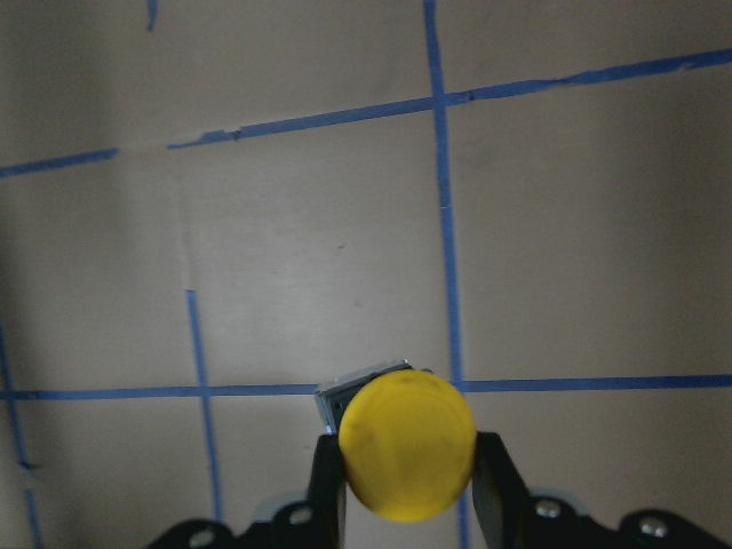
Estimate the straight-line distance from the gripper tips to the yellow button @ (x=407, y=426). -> About 0.8 in from the yellow button @ (x=407, y=426).
